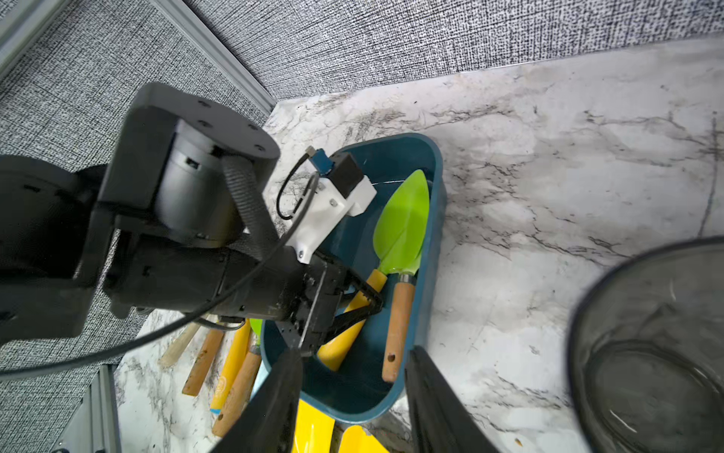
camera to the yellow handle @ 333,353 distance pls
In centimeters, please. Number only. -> 25.2
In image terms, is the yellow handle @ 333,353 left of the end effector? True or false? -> True
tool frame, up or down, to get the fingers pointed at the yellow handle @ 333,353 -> down
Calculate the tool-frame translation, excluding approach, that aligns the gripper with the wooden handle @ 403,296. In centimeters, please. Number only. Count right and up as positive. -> 4.7, -7.9
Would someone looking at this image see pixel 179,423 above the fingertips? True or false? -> False
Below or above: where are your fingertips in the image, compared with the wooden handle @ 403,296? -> Below
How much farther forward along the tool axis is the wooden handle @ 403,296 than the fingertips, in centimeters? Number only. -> 12.2
